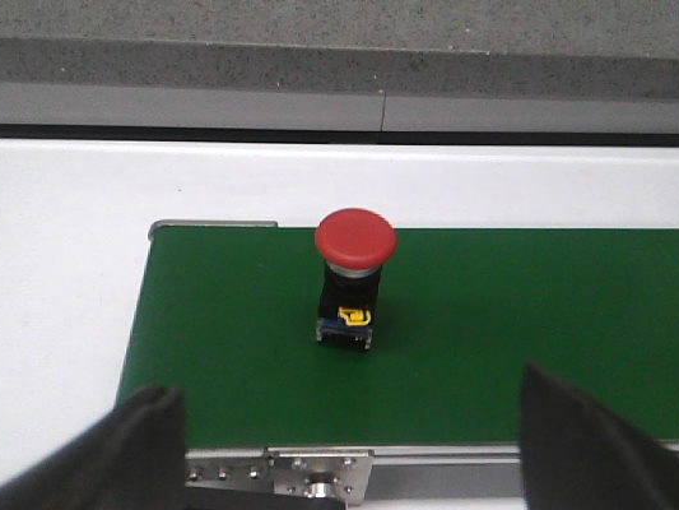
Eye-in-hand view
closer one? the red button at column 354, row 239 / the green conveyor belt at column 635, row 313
red button
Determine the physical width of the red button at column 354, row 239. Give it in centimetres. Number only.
3.7
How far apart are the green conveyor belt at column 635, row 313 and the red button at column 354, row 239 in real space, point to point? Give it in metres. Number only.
0.188
